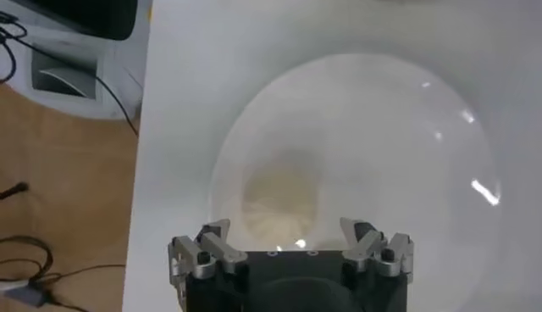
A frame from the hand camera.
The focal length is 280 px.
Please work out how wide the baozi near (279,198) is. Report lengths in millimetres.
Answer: My estimate is 78 millimetres.
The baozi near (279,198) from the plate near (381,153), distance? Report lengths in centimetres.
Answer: roughly 12.2 centimetres
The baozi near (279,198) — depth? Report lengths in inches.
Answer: About 11.4 inches.
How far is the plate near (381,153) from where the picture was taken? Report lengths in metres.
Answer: Somewhere near 0.306 metres.
